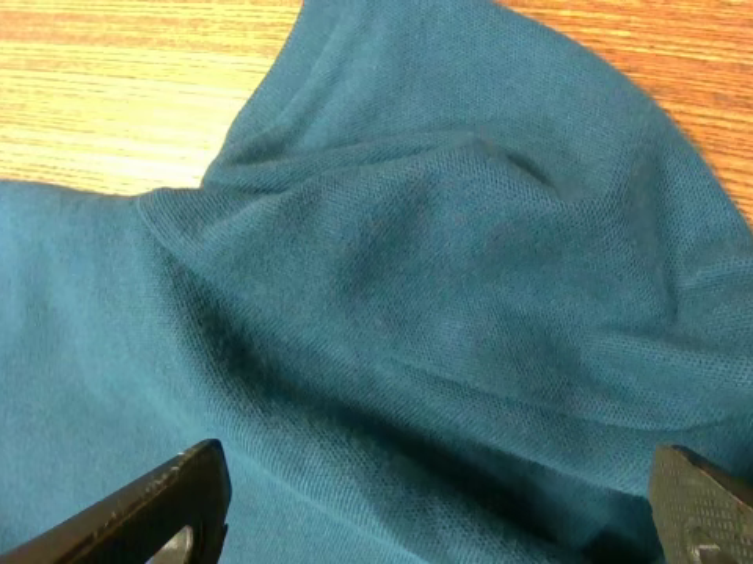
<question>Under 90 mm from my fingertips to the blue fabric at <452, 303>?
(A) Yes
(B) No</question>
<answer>A</answer>
